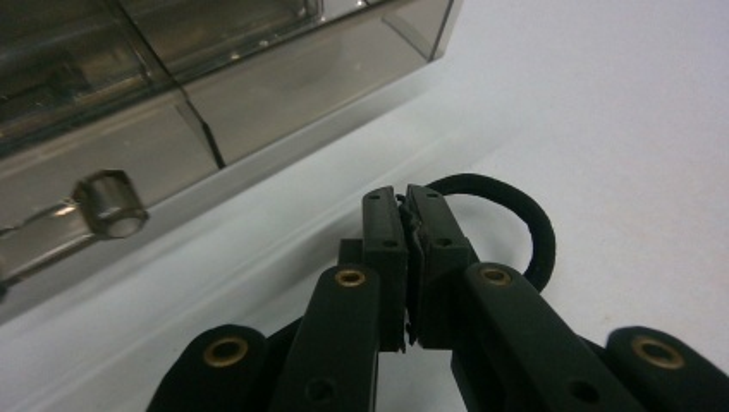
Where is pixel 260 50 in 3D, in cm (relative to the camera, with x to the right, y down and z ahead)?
(-2.1, -3.1, 7.3)

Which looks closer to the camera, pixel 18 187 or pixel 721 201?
pixel 18 187

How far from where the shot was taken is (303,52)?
0.080m

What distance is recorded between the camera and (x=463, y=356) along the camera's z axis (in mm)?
75

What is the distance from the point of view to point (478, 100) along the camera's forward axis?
0.159 meters

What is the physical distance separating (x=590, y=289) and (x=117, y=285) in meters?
0.147

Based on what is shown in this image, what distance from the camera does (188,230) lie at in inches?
4.77

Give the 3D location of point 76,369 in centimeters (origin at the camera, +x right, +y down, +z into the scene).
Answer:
(-7.7, 4.4, 9.9)

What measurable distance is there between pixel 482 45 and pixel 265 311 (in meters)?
0.154

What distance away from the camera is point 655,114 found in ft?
0.534

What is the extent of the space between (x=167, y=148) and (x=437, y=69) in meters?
0.127

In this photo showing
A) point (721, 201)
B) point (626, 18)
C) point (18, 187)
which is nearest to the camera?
point (18, 187)

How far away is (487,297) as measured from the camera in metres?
0.065

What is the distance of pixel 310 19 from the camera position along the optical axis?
0.560 ft

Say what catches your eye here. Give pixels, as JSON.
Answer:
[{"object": "black band", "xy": [523, 217]}]

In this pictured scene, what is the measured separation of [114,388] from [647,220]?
178 mm

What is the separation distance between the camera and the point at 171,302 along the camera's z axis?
0.109 metres

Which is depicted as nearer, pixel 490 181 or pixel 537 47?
pixel 490 181
